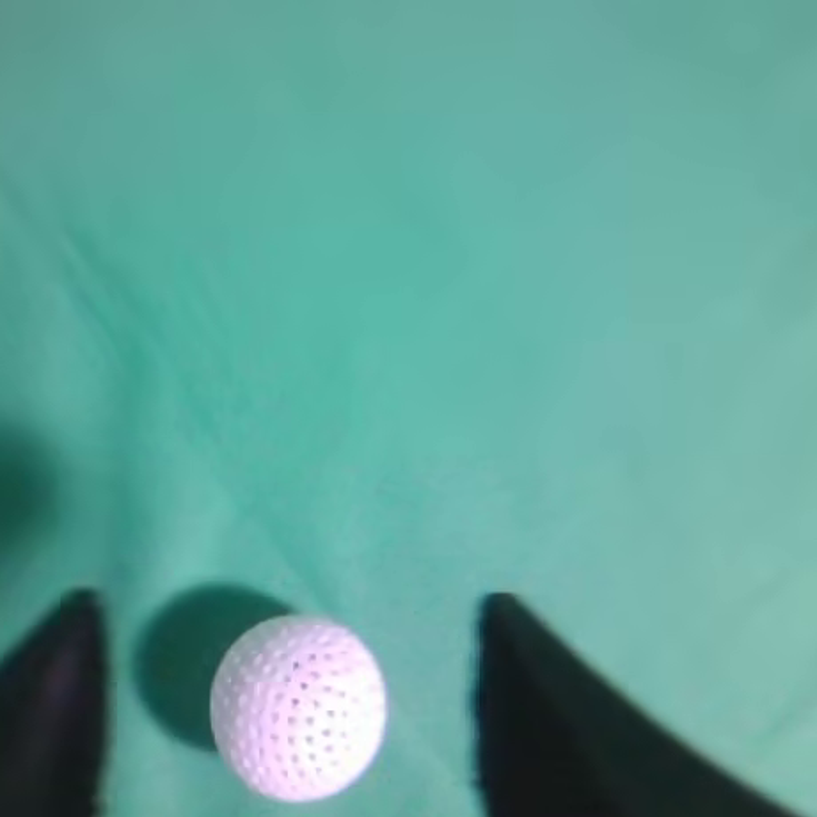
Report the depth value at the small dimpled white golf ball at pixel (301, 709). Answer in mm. About 208 mm
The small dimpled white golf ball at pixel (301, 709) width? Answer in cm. About 4.4 cm
